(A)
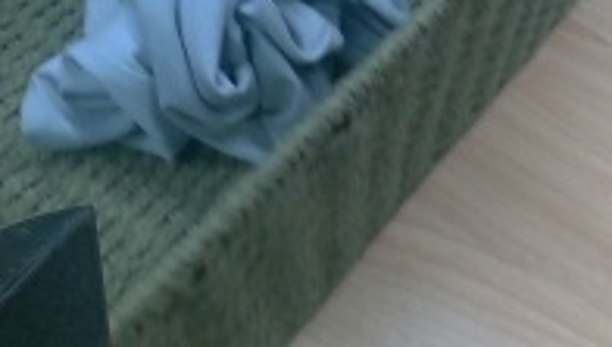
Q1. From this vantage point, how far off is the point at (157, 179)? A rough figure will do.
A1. About 29 cm.

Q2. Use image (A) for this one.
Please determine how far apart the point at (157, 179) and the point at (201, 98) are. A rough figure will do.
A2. About 6 cm.

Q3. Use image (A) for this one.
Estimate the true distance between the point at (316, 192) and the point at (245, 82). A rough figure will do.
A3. About 7 cm.

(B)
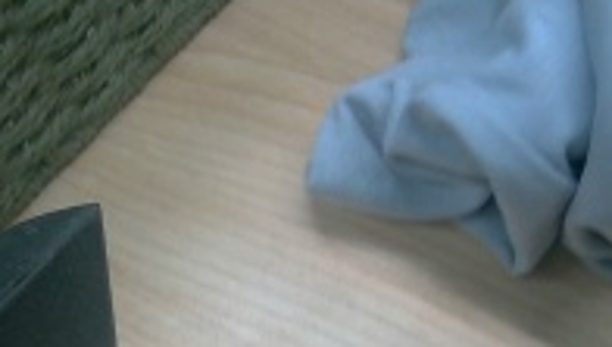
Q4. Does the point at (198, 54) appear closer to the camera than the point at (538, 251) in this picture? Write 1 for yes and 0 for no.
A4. 0

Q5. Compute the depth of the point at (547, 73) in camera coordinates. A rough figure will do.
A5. About 14 cm.

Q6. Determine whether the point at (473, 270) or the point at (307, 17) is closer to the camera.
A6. The point at (473, 270).

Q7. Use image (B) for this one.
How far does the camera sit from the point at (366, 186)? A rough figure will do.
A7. About 18 cm.

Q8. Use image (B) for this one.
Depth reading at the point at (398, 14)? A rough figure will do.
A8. About 24 cm.

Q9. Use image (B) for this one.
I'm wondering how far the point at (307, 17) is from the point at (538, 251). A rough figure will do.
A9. About 12 cm.

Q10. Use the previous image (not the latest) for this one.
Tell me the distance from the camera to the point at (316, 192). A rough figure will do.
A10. About 18 cm.

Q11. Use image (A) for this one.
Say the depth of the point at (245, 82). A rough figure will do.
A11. About 24 cm.

